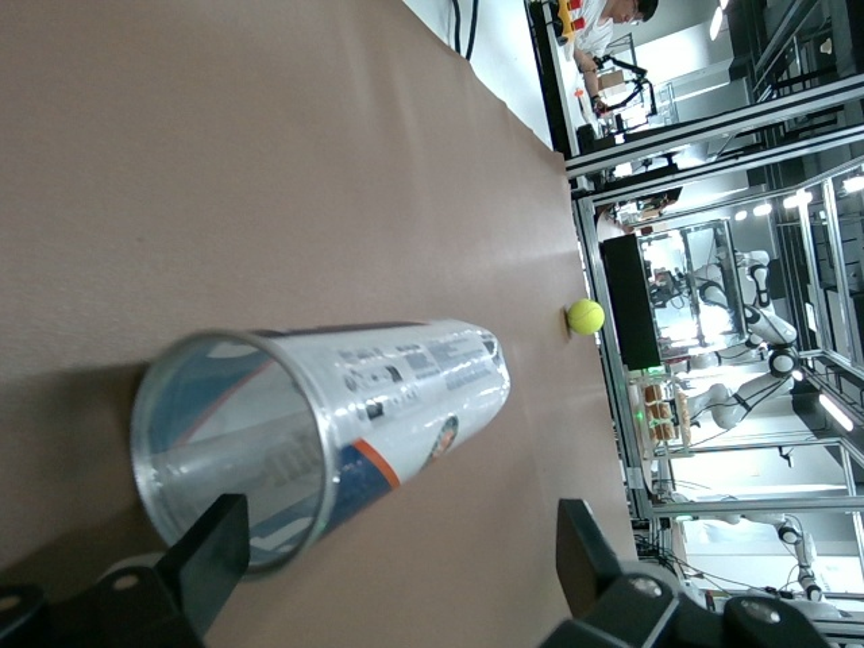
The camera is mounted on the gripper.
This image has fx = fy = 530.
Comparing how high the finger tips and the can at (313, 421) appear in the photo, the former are lower.
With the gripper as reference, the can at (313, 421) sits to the left.
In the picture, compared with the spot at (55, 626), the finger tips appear higher.
